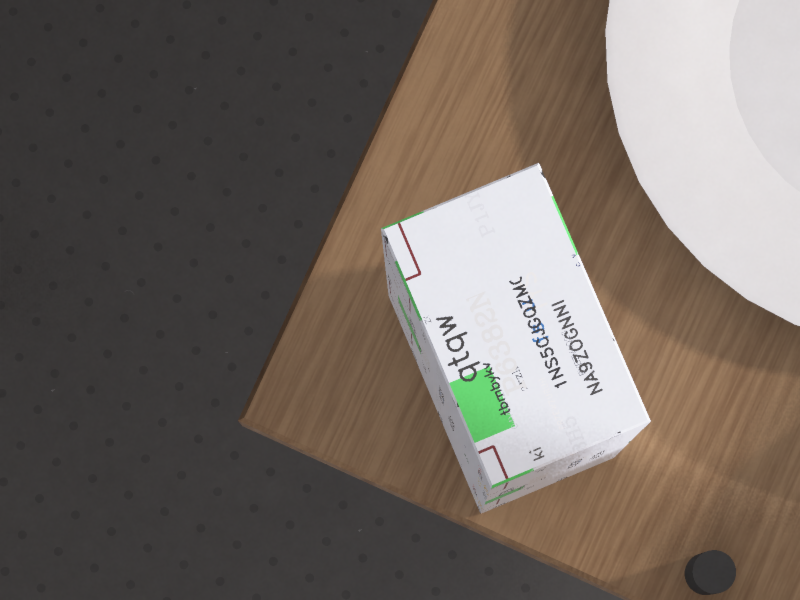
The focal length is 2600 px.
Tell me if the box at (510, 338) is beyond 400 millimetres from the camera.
Yep.
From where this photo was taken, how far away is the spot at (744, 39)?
Roughly 1015 millimetres.
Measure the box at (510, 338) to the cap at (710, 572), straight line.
Roughly 172 millimetres.
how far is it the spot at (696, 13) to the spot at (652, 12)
Roughly 19 millimetres.
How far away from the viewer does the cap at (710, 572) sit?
Roughly 961 millimetres.
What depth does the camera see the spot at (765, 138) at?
Roughly 1009 millimetres.
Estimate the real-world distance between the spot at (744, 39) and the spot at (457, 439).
Roughly 209 millimetres.
